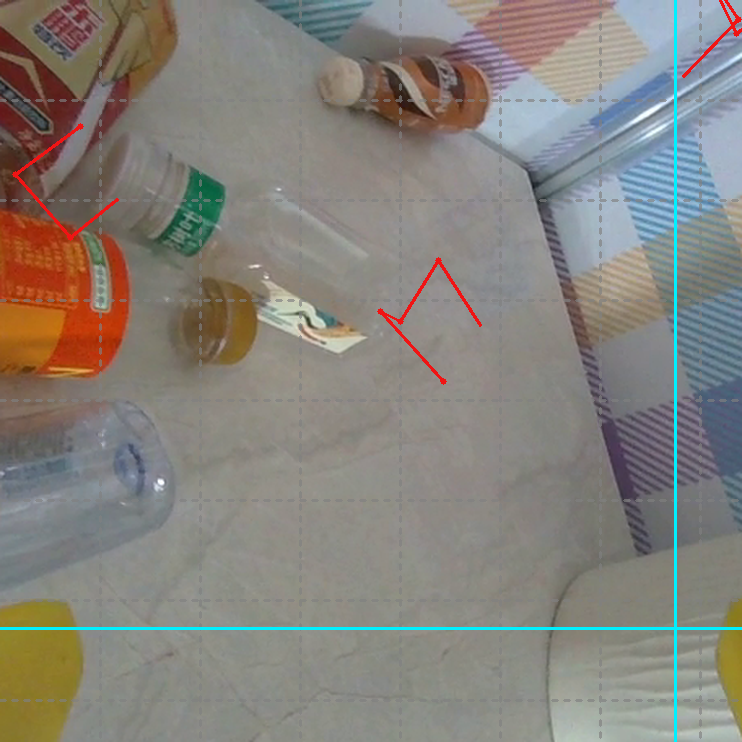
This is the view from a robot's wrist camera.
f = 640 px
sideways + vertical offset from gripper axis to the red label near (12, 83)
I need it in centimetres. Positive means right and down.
(-13.2, -7.2)

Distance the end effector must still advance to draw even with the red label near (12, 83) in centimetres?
17.6

